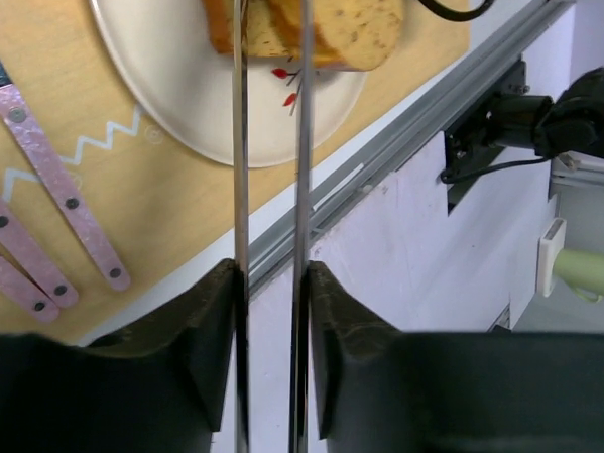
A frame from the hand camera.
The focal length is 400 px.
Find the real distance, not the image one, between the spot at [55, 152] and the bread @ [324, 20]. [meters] 0.152 m
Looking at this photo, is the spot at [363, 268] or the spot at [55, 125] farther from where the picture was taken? the spot at [363, 268]
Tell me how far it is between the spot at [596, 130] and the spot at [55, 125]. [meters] 0.470 m
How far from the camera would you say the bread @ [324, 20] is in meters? 0.211 m
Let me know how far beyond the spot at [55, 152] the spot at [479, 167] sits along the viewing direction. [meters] 0.336 m
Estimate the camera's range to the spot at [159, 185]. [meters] 0.227 m
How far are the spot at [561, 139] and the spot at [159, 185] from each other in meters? 0.414 m
